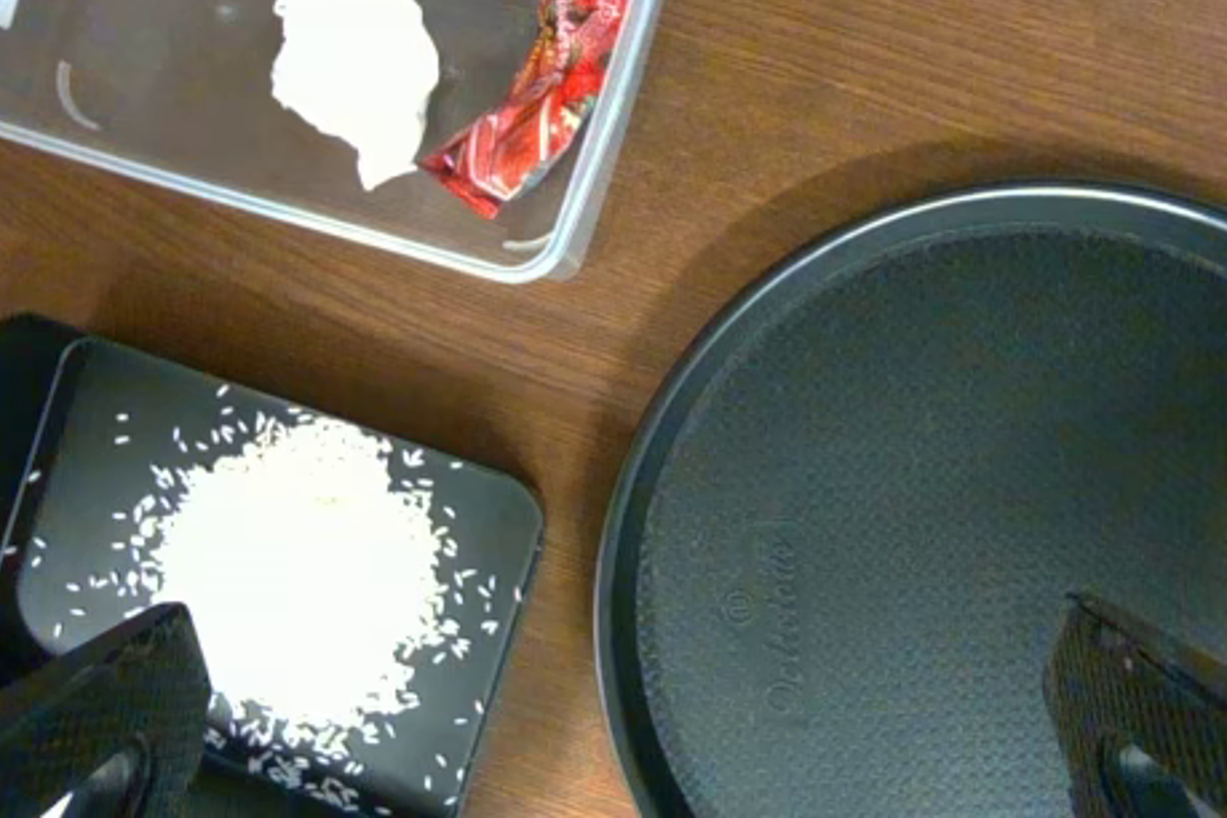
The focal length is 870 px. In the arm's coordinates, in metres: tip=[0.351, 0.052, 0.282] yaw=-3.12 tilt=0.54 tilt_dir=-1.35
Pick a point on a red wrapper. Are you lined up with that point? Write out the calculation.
Red wrapper: pixel (503, 151)
Spot straight below the gripper: (708, 467)
Gap right in the image ≈ -0.088 m
Gap up in the image ≈ 0.135 m
Image right, in the arm's axes = (cos(yaw), sin(yaw)) = (cos(-3.12), sin(-3.12)) = (-1.000, -0.022)
Image up, in the arm's axes = (-sin(yaw), cos(yaw)) = (0.022, -1.000)
Move = gap right · image right + gap up · image up = -0.088 · (-1.000, -0.022) + 0.135 · (0.022, -1.000) = (0.091, -0.133) m
Goal = tip + move = (0.351, 0.052) + (0.091, -0.133) = (0.442, -0.081) m
Length of the move = √(0.091² + (-0.133)²) = 0.161 m
Lined up (within 0.02 m)? 0.161 ≥ 0.02, so no
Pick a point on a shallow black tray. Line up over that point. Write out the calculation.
Shallow black tray: pixel (955, 421)
Spot straight below the gripper: (708, 467)
Gap right in the image ≈ 0.105 m
Gap up in the image ≈ 0.022 m
Image right, in the arm's axes = (cos(yaw), sin(yaw)) = (cos(-3.12), sin(-3.12)) = (-1.000, -0.022)
Image up, in the arm's axes = (-sin(yaw), cos(yaw)) = (0.022, -1.000)
Move = gap right · image right + gap up · image up = 0.105 · (-1.000, -0.022) + 0.022 · (0.022, -1.000) = (-0.105, -0.024) m
Goal = tip + move = (0.351, 0.052) + (-0.105, -0.024) = (0.246, 0.028) m
Length of the move = √((-0.105)² + (-0.024)²) = 0.108 m
Lined up to begin with (within 0.02 m)? 0.108 ≥ 0.02, so no
